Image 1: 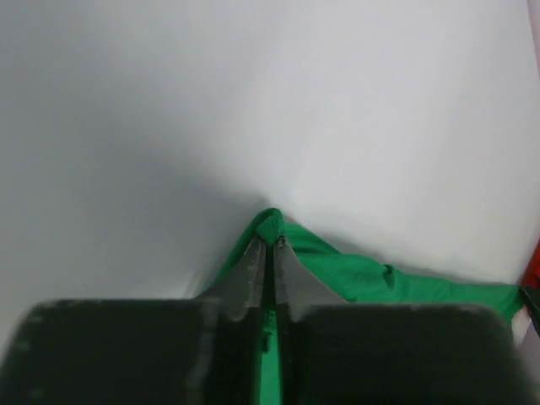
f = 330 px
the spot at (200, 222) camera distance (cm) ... 13.2
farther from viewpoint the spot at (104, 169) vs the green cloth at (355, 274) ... green cloth at (355, 274)
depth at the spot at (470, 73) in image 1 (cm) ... 23.7
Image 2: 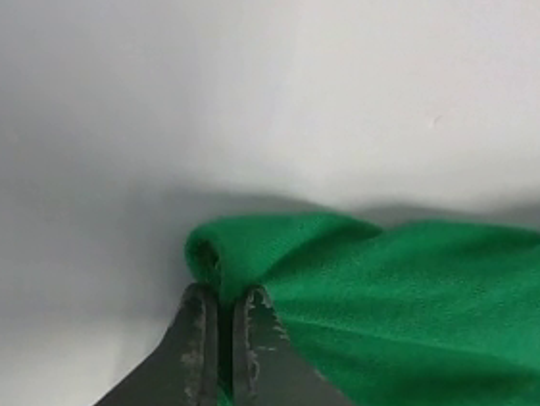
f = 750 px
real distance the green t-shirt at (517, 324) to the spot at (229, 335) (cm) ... 8.0
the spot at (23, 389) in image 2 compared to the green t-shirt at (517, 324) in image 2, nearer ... spot at (23, 389) in image 2
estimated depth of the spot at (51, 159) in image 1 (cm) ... 9.5
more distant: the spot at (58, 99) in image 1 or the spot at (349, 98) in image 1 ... spot at (349, 98) in image 1
